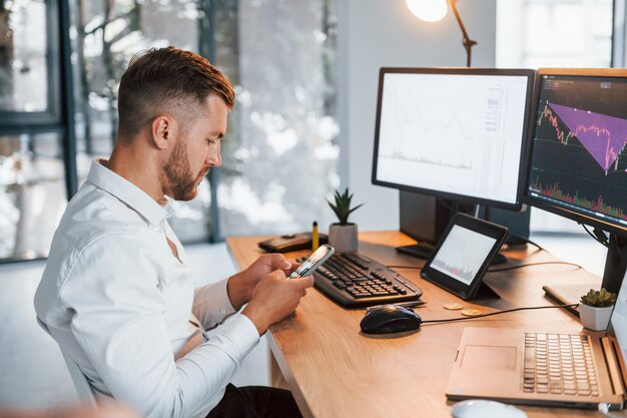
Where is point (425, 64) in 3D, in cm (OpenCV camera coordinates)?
(61, -79, 424)

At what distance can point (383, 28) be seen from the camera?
13.6 ft

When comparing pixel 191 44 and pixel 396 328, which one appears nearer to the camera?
pixel 396 328

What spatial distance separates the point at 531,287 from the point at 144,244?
92 centimetres

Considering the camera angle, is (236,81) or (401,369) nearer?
(401,369)

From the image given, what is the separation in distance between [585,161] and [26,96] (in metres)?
3.83

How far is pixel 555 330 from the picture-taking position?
1.47m

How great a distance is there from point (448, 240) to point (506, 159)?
0.78 feet

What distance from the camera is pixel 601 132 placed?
5.00ft

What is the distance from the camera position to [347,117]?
4281 millimetres

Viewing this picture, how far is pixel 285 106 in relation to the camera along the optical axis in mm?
5062

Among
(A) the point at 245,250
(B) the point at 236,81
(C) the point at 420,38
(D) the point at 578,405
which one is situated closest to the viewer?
(D) the point at 578,405

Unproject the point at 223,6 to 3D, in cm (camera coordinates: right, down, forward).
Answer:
(-56, -126, 486)

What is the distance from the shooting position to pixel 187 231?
16.6ft

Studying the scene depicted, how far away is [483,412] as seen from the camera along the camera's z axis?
1.01m

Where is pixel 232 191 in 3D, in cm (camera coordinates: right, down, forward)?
(-53, -11, 509)

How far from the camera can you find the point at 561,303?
163 centimetres

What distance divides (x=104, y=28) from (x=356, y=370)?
12.8 ft

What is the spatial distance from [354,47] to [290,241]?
7.05 feet

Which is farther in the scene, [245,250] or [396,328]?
[245,250]

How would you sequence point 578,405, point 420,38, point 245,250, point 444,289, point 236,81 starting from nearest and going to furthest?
point 578,405
point 444,289
point 245,250
point 420,38
point 236,81

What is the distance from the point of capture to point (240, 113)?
197 inches

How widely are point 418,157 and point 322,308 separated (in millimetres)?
669
